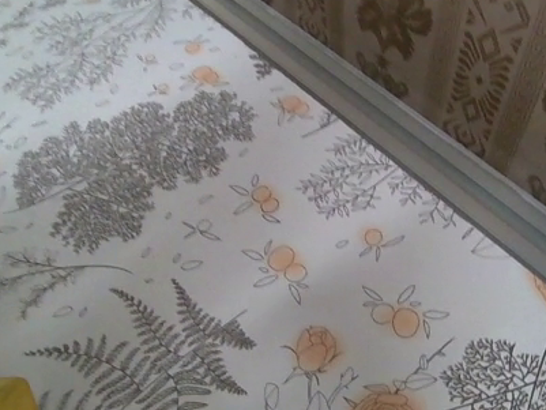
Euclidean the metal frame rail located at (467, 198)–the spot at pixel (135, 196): 167 mm
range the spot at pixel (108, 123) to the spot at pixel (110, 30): 82 mm
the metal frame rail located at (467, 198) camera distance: 264 mm
